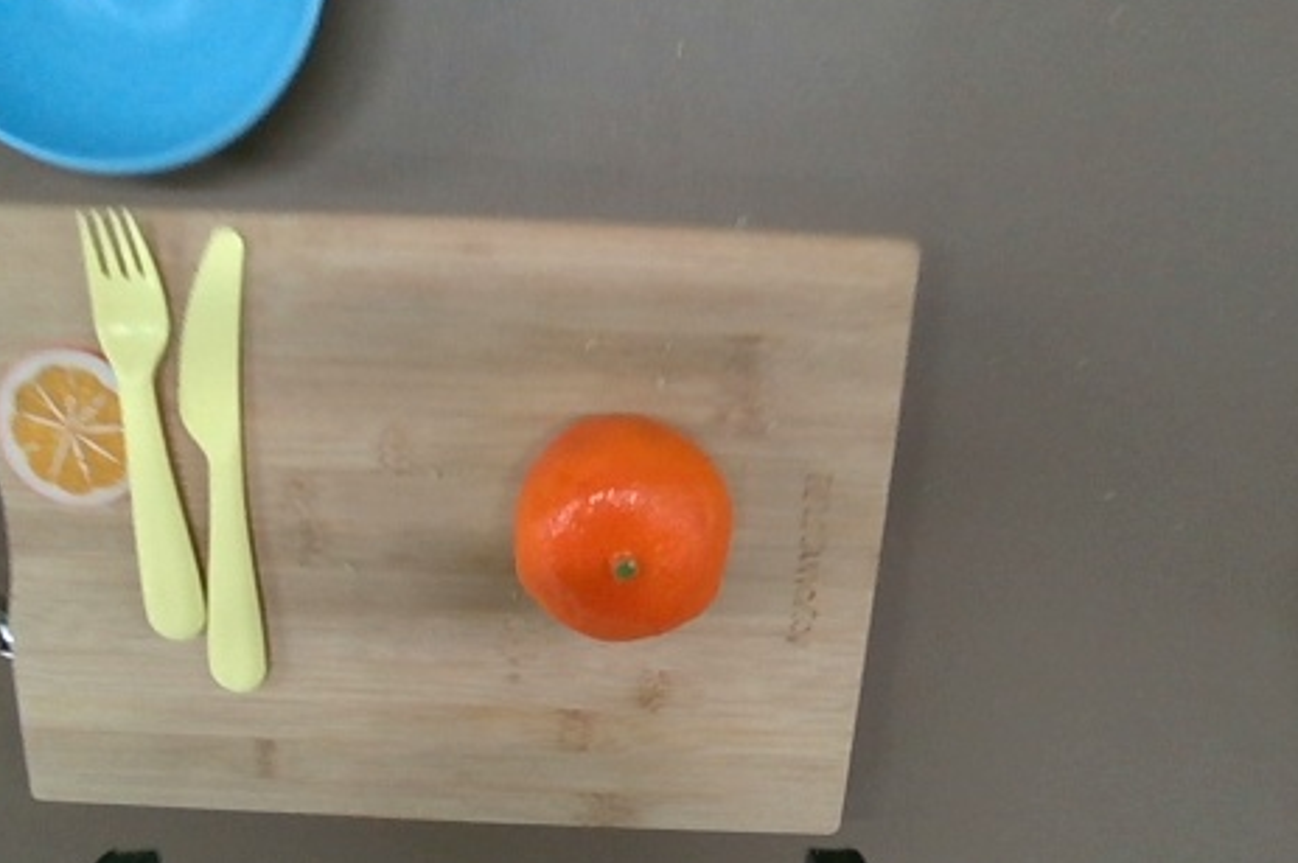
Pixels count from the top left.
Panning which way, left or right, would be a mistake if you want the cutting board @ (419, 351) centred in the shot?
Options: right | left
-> right
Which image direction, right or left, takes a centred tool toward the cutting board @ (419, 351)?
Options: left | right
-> left
